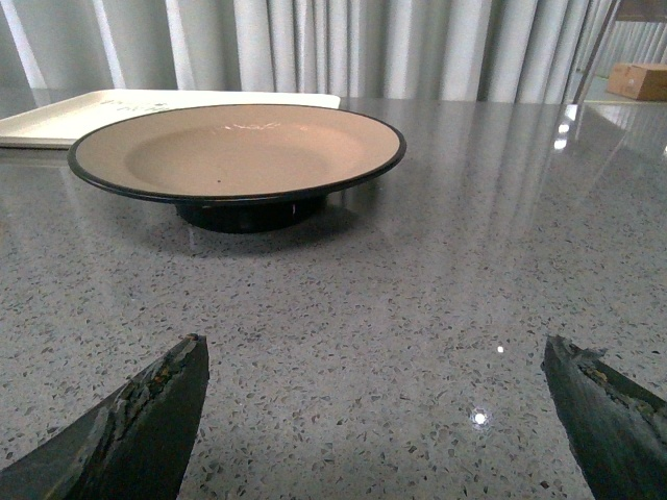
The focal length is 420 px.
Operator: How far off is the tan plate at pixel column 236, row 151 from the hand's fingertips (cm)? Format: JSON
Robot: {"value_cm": 28.6}
